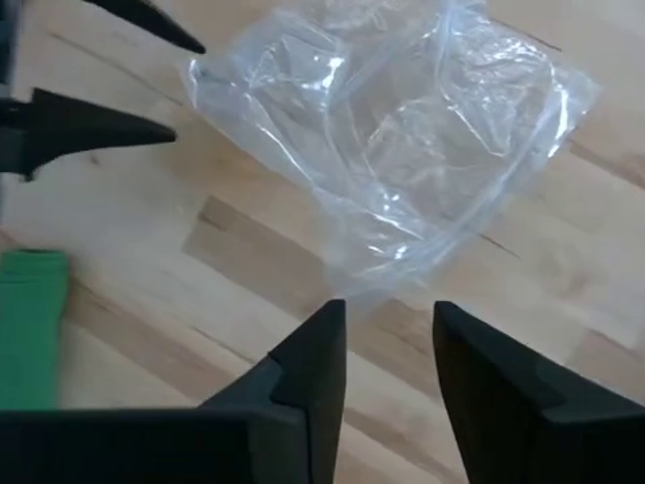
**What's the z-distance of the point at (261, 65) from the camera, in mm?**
295 millimeters

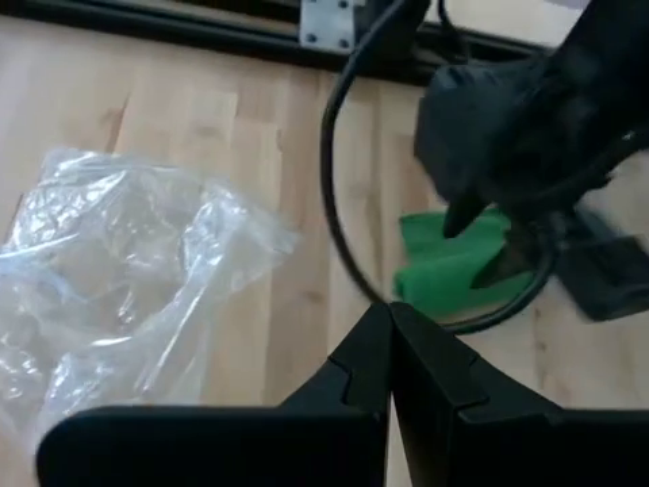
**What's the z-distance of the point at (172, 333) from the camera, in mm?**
304 millimeters

